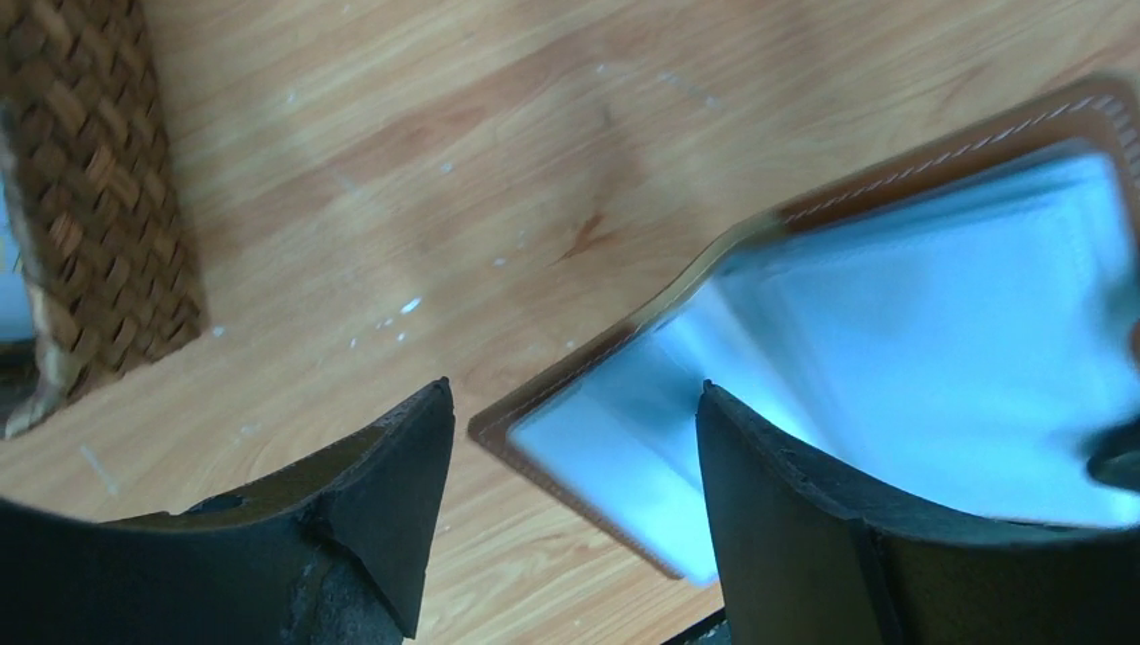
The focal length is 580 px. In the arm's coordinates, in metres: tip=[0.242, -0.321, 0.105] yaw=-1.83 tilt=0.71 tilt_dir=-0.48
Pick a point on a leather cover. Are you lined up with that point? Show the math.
Leather cover: pixel (1090, 110)
Where the gripper would land if lowered straight down: (575, 395)
Offset right in the image ≈ 0.067 m
Offset up in the image ≈ 0.063 m
Image right, in the arm's axes = (cos(yaw), sin(yaw)) = (cos(-1.83), sin(-1.83)) = (-0.256, -0.967)
Image up, in the arm's axes = (-sin(yaw), cos(yaw)) = (0.967, -0.256)
Move = offset right · image right + offset up · image up = 0.067 · (-0.256, -0.967) + 0.063 · (0.967, -0.256) = (0.044, -0.081) m
New position = tip + move = (0.242, -0.321) + (0.044, -0.081) = (0.286, -0.402) m
Distance to move = √(0.044² + (-0.081)²) = 0.092 m
Lined up (within 0.02 m)? 0.092 ≥ 0.02, so no
